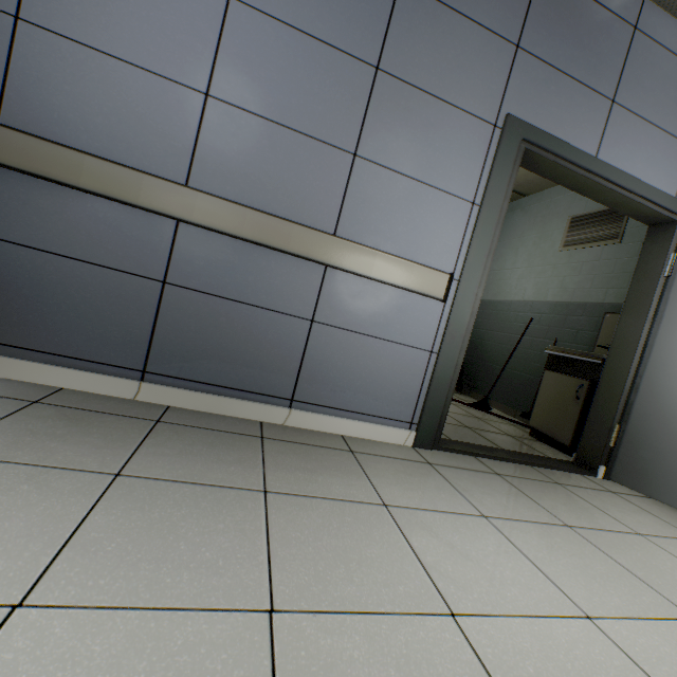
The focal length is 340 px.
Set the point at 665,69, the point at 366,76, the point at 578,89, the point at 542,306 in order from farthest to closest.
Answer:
the point at 542,306, the point at 665,69, the point at 578,89, the point at 366,76

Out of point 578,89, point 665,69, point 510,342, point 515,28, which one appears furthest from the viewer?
point 510,342

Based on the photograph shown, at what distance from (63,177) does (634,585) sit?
296 centimetres

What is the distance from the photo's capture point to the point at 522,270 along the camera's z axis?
5.05 m

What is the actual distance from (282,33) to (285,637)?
2.48 metres

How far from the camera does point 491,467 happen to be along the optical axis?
7.40 feet

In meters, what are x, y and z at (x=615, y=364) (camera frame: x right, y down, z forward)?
(2.25, 0.21, 2.75)

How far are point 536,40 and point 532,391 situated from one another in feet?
11.9

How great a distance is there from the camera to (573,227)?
435 cm

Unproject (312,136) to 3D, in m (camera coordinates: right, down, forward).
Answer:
(-0.14, -1.11, 1.87)

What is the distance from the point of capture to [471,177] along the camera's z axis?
212cm

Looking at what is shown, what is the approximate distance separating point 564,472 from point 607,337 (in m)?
1.85

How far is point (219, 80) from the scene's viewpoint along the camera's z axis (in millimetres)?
1728

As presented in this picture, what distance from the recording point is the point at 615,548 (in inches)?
61.6

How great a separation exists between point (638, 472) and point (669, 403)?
0.54m

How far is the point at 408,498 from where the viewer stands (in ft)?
4.97

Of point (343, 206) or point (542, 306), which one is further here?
point (542, 306)

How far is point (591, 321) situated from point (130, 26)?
4.65m

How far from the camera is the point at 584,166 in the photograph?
7.48 ft

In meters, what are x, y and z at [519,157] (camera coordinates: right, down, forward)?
(1.17, -1.17, 2.18)

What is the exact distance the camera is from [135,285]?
175 centimetres

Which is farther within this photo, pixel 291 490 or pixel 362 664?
pixel 291 490

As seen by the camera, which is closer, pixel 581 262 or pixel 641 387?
pixel 641 387
